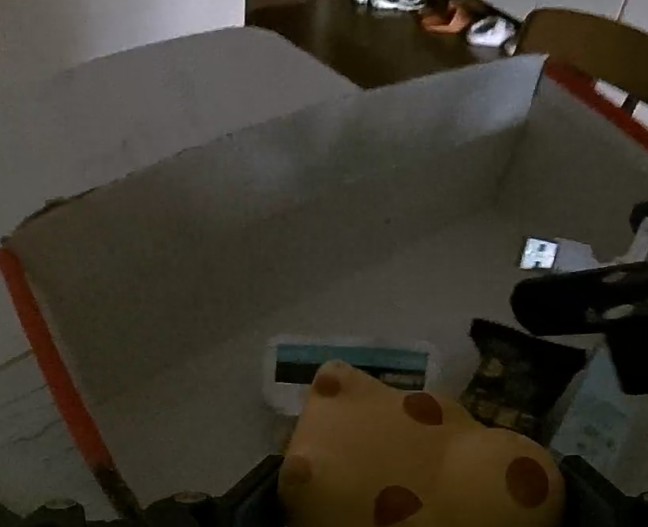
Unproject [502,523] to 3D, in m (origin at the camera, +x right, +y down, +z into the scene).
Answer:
(0.033, 0.049, 0.101)

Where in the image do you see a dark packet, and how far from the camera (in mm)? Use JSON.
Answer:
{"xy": [511, 382], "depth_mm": 244}

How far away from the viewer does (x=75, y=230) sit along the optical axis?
185mm

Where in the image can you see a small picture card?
(541, 254)

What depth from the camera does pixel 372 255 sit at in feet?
1.015

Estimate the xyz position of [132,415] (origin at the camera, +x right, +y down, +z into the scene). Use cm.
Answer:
(-8.6, 6.4, 24.6)

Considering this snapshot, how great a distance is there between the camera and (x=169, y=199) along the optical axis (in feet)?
0.676

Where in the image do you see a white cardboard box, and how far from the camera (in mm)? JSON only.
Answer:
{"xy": [271, 179], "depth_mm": 234}

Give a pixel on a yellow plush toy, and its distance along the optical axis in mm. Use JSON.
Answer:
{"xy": [430, 432], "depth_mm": 113}

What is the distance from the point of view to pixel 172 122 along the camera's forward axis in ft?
1.348

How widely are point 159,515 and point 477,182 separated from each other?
0.904 ft

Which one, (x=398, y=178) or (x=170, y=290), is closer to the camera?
(x=170, y=290)

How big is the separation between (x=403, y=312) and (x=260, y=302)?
0.075 m

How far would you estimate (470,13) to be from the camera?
7.422 feet

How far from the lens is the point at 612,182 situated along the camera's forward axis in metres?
0.269

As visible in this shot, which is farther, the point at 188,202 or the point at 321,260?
the point at 321,260

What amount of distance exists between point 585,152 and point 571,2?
6.090 feet

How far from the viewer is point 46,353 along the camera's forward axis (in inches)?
5.98

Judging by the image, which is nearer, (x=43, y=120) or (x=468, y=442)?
(x=468, y=442)

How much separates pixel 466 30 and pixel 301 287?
7.441 ft

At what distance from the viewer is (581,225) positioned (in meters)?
0.297
